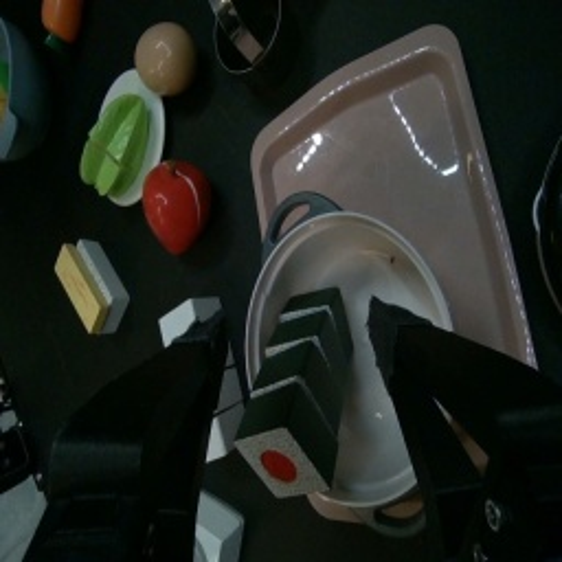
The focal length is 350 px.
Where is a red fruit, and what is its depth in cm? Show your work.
Position in the image: (176, 205)
Edges: (143, 207), (209, 207)
Size in the image = 209 - 143 = 66 px
Physical size ≈ 5.2 cm
Depth = focal length · physical size / size in the image = 350 · 5.2 / 66 = 27.6 cm
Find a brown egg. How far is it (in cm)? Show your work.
Position in the image: (163, 53)
Edges: (135, 59), (196, 59)
Size in the image = 196 - 135 = 61 px
Physical size ≈ 5.3 cm
Depth = focal length · physical size / size in the image = 350 · 5.3 / 61 = 30.4 cm
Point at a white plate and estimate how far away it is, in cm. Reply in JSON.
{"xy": [154, 126], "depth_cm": 32.6}
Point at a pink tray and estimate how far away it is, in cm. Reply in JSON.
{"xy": [418, 132], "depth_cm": 22.4}
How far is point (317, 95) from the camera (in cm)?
24.5
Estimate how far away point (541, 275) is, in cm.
19.2
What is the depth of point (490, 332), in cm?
20.2
